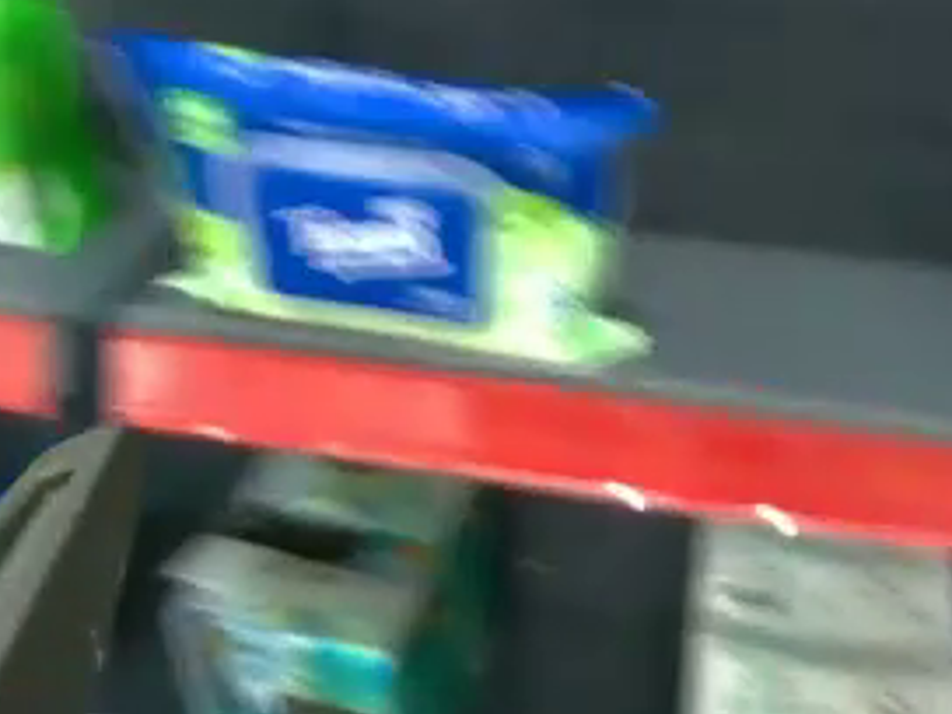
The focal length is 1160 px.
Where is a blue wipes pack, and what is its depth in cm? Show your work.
Location: (390, 201)
Edges: (362, 327), (391, 76)
Size in pixels = sqrt((391 - 362)**2 + (327 - 76)**2) = 253 px
Real size ~ 9.5 cm
Depth = focal length * real size / size in pixels = 1160 * 9.5 / 253 = 43.6 cm
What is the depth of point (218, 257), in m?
0.460
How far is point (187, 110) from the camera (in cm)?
42.8
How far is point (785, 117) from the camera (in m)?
0.652
